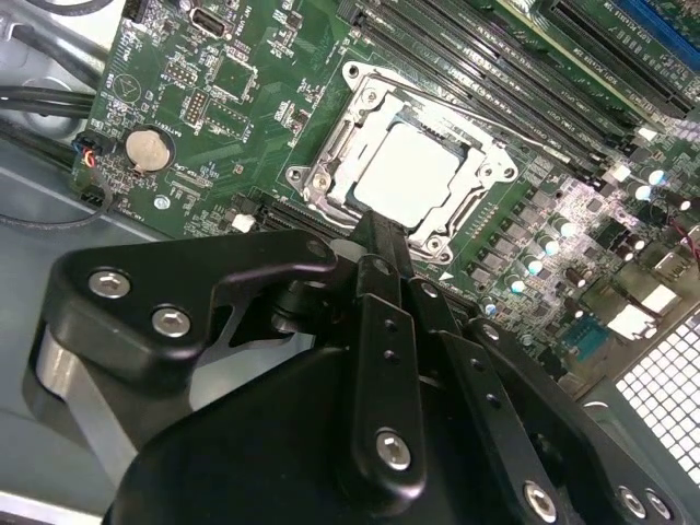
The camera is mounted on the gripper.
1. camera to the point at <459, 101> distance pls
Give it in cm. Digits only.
20.7
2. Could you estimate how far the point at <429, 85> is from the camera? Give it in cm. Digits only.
20.3
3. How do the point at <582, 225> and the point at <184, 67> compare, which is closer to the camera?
point at <184, 67>
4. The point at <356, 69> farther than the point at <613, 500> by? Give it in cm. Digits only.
12.4
